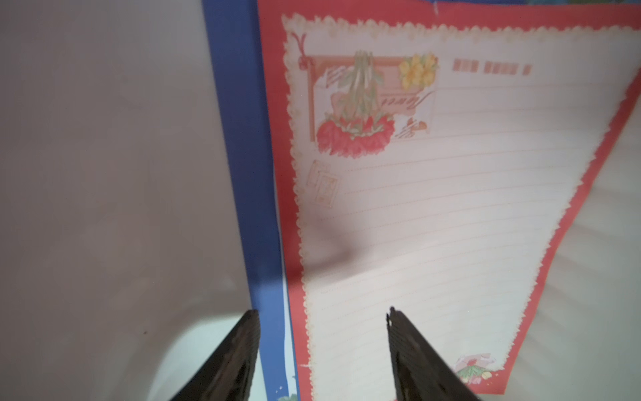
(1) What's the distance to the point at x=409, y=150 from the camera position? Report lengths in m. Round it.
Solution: 0.10
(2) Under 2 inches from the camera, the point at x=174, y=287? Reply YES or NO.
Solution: NO
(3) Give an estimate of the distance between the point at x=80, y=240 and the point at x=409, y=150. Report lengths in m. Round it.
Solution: 0.12
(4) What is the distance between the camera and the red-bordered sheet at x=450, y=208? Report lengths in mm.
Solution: 117
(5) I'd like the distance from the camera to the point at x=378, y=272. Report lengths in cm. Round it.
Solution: 12
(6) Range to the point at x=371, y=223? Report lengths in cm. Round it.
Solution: 11
